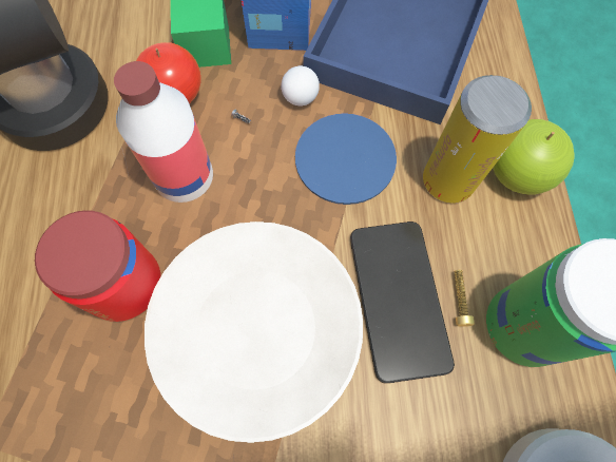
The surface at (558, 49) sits 1.530 meters from the camera.
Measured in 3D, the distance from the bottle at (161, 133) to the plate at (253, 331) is 0.187 meters.
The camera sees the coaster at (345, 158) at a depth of 0.497 meters.
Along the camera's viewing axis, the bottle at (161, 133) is 0.378 meters out.
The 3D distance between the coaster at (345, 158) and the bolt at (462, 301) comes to 0.178 meters.
